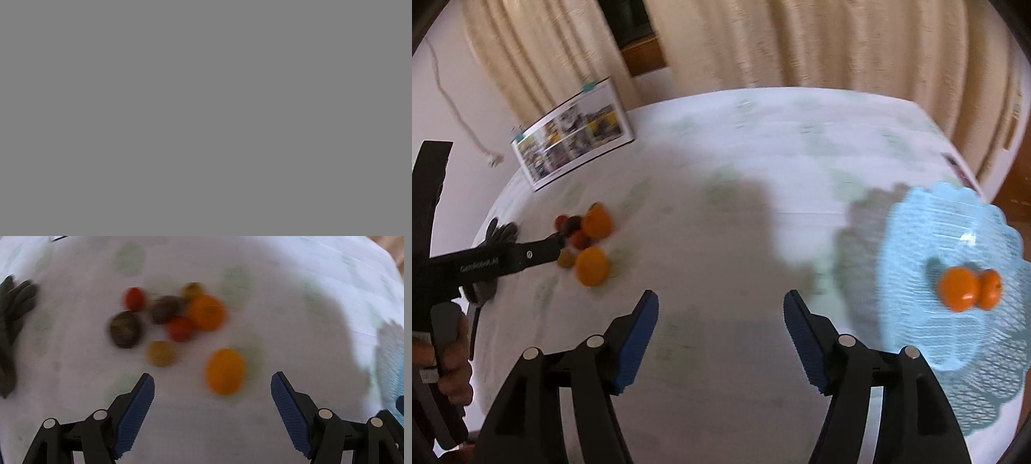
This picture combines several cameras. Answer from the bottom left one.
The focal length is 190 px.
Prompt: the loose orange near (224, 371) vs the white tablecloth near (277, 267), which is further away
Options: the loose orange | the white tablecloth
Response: the white tablecloth

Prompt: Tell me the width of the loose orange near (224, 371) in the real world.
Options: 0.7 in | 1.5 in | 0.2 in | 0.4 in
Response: 1.5 in

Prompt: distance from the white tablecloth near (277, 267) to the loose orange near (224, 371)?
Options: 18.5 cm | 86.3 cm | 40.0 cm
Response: 18.5 cm

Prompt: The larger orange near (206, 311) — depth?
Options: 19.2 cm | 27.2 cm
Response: 19.2 cm

